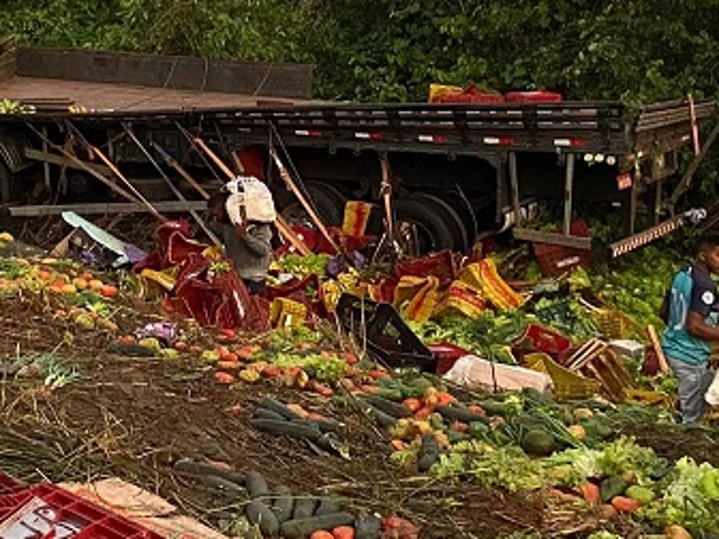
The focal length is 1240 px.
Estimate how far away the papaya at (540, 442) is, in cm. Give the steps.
Edge pixels: (520, 442), (556, 442)
Actual span: about 17.0 cm
Apparent span = 556 - 520 = 36 px
Depth = focal length * actual span / apparent span = 1240 * 17.0 / 36 = 585.6 cm
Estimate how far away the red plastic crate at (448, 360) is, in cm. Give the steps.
Edge pixels: (430, 350), (467, 350)
Actual span: about 25.7 cm
Apparent span = 467 - 430 = 37 px
Depth = focal length * actual span / apparent span = 1240 * 25.7 / 37 = 861.3 cm
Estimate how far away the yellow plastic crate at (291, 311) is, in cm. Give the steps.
Edge pixels: (268, 315), (308, 315)
Actual span: about 29.6 cm
Apparent span = 308 - 268 = 40 px
Depth = focal length * actual span / apparent span = 1240 * 29.6 / 40 = 917.6 cm
